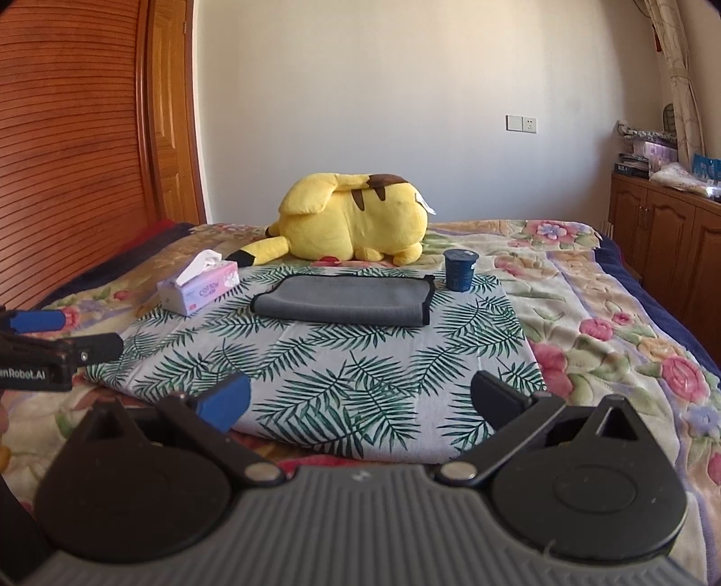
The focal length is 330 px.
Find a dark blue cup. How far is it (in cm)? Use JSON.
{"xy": [459, 261], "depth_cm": 59.9}
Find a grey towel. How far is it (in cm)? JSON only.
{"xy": [356, 299], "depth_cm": 57.6}
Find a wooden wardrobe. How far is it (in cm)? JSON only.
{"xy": [98, 157], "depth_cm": 71.3}
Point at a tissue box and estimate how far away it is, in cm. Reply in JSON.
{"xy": [186, 298], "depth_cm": 55.5}
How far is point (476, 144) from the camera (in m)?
1.588
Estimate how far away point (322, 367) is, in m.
0.430
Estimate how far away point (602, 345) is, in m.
0.447
